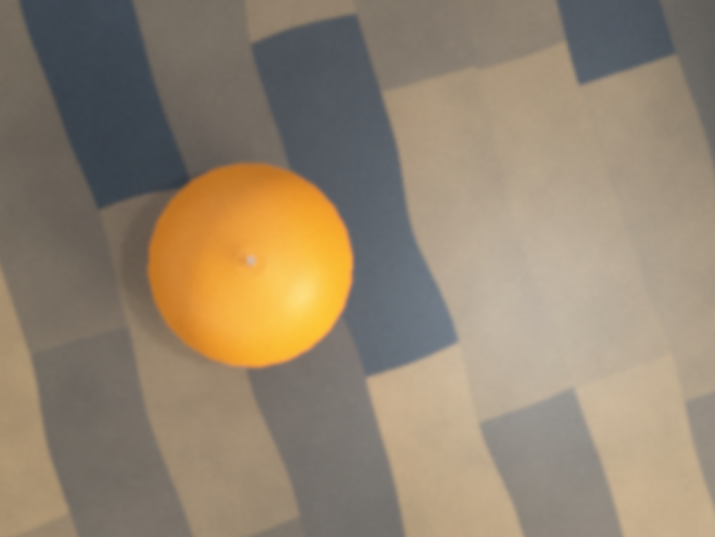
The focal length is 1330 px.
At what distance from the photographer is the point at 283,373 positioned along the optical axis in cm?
44.6

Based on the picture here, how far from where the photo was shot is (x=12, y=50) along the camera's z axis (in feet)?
1.451

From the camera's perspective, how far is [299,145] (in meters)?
0.449

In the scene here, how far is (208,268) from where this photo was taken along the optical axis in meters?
0.389

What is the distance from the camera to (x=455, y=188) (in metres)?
0.453
